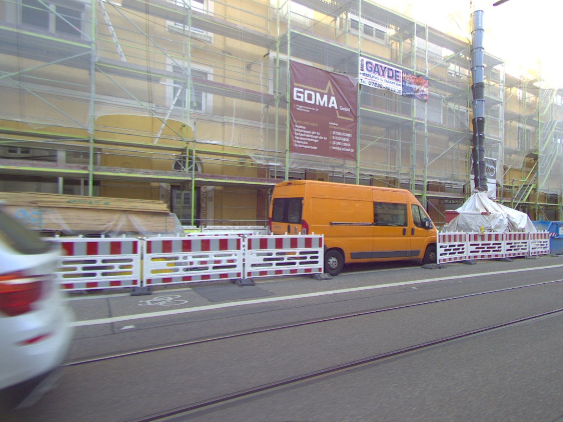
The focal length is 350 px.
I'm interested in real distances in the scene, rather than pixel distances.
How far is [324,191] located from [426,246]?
4.41m

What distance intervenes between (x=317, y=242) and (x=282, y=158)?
3.75 m

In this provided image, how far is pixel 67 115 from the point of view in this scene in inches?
399

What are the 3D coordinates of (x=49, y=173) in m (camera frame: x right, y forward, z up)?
(-5.87, 8.98, 0.91)

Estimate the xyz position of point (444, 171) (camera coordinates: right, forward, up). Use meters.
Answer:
(7.52, 15.70, 1.76)

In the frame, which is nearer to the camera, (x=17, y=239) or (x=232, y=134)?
(x=17, y=239)

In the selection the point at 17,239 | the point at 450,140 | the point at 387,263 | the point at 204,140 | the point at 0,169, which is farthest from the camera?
the point at 450,140

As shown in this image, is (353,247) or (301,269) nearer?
(301,269)

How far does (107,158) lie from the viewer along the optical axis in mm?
10635

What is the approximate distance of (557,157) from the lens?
21009 mm

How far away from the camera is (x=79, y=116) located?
407 inches

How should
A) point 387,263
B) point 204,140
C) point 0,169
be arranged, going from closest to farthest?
point 0,169 < point 387,263 < point 204,140

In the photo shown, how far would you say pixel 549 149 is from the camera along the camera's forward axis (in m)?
20.5

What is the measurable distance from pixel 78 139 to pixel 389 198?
8900mm

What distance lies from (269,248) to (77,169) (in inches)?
202

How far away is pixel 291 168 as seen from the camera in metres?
13.9

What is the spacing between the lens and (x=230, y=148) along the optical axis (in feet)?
41.1

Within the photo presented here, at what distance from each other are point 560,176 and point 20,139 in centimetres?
2725

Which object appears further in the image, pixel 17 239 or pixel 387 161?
pixel 387 161

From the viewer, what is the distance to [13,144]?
9.76 m

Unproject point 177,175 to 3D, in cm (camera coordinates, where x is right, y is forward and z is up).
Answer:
(-296, 997, 97)

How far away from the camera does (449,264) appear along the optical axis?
10942mm

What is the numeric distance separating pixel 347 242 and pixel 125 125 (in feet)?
24.8
